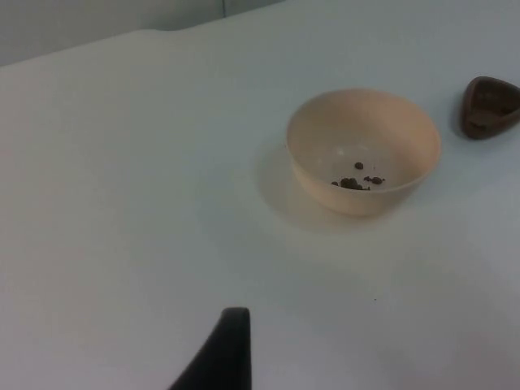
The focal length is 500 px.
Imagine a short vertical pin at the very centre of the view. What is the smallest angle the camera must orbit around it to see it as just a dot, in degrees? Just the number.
41
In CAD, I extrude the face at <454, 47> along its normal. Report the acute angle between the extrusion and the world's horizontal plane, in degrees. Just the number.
90
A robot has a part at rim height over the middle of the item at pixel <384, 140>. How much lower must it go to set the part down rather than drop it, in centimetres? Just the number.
7
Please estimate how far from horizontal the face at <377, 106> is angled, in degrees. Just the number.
73
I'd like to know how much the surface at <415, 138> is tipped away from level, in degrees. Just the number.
77
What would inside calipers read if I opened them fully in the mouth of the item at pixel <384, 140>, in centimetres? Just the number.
14
